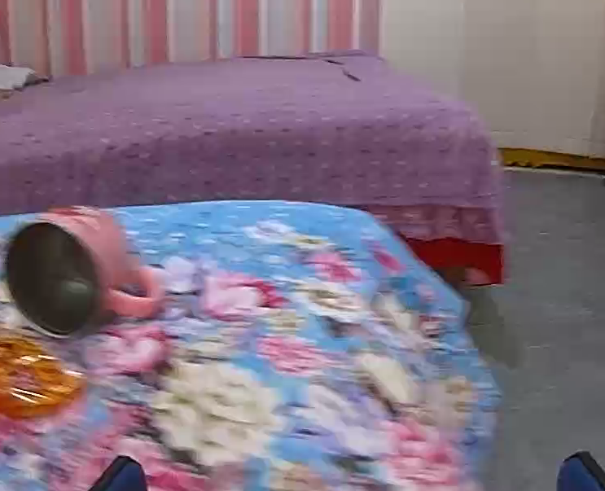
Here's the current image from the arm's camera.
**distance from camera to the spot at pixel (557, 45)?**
2142 mm

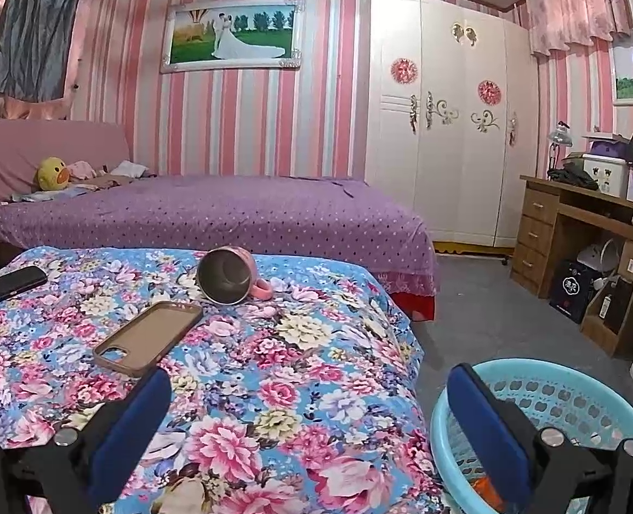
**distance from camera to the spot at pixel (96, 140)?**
2276 mm

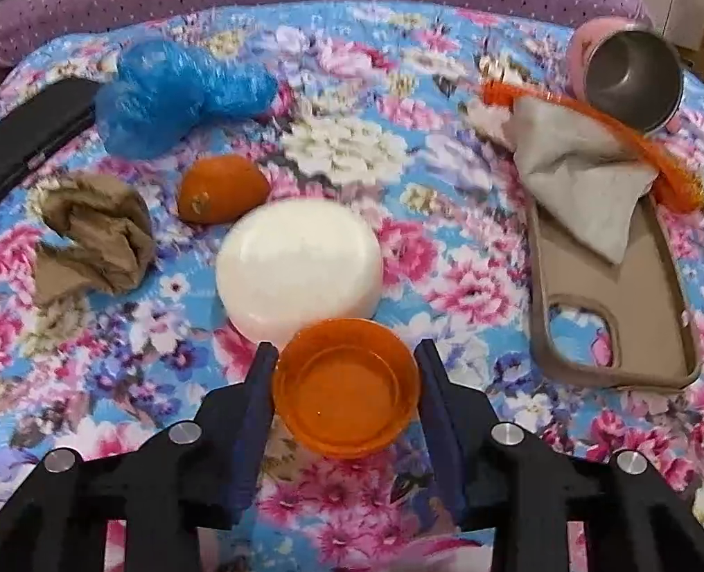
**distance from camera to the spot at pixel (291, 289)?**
139 mm

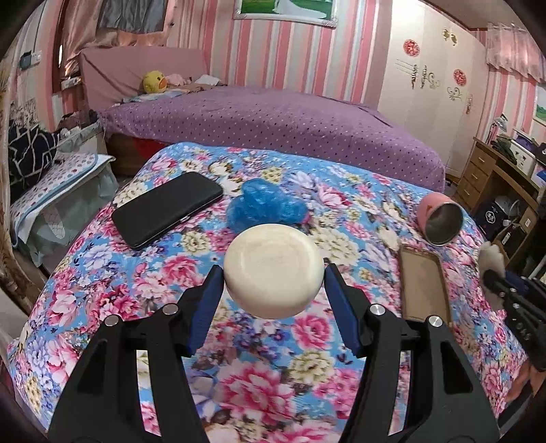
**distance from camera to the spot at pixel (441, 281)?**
202 mm

